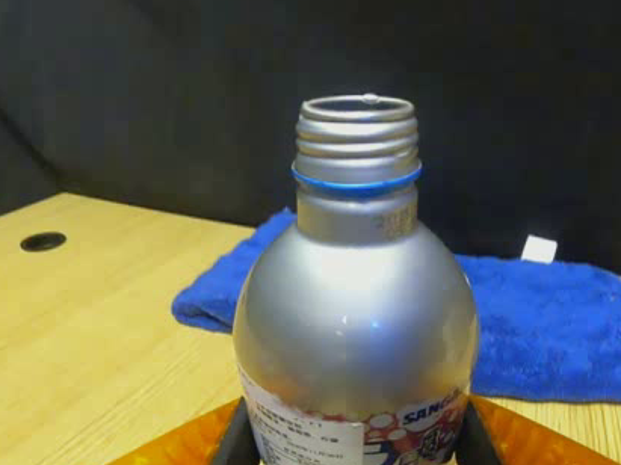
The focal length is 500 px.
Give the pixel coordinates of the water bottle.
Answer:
[355,347]

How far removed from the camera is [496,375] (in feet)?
0.816

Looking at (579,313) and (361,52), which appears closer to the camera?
(579,313)

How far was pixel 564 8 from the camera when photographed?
25.6cm

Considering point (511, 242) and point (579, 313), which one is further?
point (511, 242)

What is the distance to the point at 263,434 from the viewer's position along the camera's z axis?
0.352 ft

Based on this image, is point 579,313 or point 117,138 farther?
point 117,138

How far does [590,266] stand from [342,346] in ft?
1.056

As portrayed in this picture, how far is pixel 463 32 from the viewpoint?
302mm

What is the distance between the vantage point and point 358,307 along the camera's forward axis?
0.279 feet

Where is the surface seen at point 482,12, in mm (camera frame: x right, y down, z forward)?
(117, -171, 287)

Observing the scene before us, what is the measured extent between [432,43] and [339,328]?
0.988 ft

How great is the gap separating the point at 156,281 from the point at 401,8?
0.315m

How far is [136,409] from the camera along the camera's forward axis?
9.85 inches

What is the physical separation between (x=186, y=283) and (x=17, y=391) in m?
0.179

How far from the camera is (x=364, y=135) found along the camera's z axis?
3.14 inches

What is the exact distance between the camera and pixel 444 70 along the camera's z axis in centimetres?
32.4

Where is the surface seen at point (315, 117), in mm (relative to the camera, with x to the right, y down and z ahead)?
(1, -23, 83)
